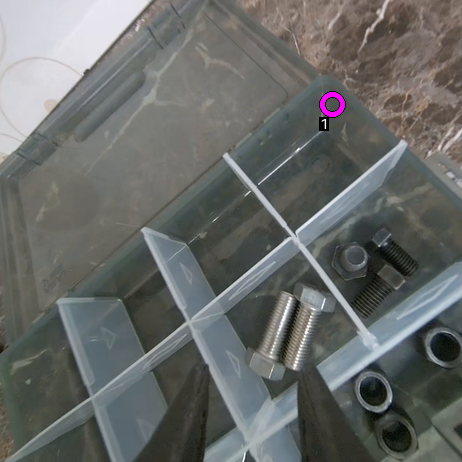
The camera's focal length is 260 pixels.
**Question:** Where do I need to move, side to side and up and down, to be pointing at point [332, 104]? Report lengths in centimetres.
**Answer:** Right 5.4 cm, up 8.0 cm.

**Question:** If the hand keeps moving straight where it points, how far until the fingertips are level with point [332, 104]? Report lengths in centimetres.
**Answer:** 12.4 cm.

